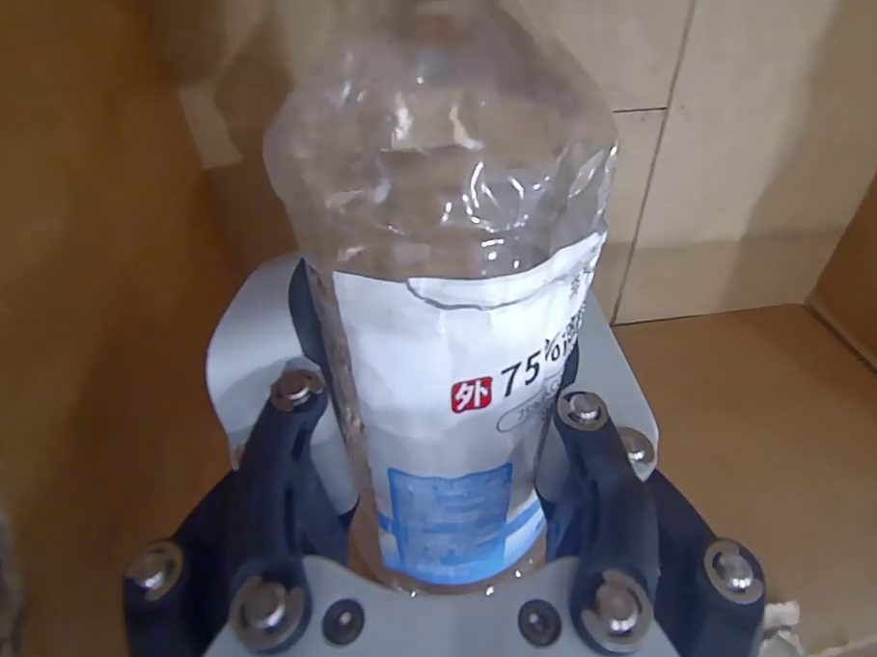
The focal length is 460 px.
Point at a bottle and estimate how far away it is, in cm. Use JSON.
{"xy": [439, 163], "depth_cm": 6.4}
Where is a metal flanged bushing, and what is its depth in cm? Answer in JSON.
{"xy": [293, 389], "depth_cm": 8.7}
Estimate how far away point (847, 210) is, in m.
0.212
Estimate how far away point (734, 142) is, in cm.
18.7
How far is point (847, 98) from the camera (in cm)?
18.0
